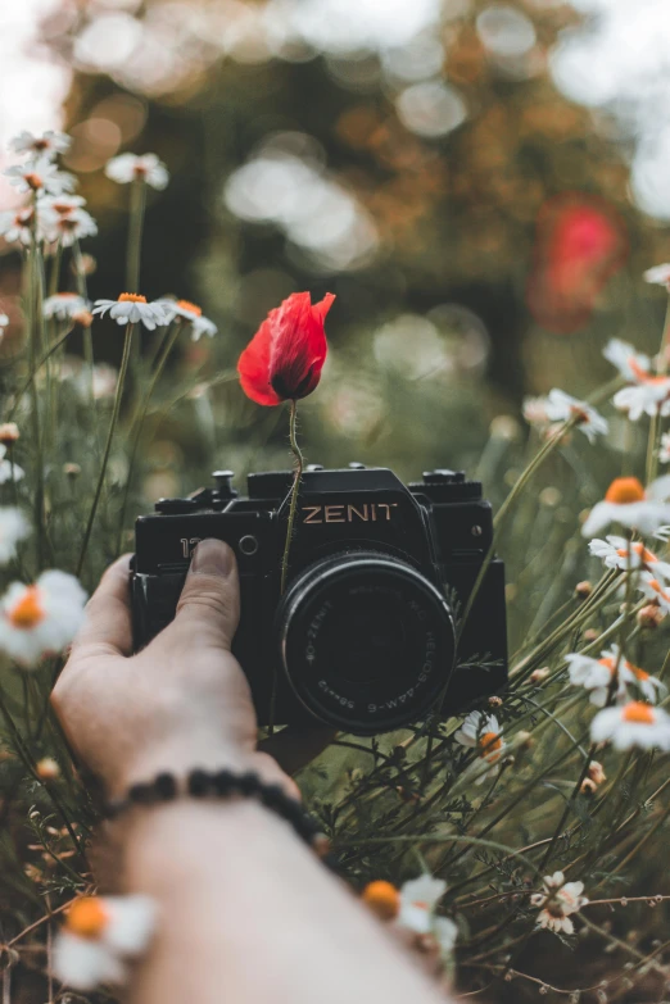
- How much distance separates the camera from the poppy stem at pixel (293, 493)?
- Roughly 43 centimeters.
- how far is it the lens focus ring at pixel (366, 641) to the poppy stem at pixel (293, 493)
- About 6 centimeters apart.
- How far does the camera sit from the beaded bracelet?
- 37 centimeters.
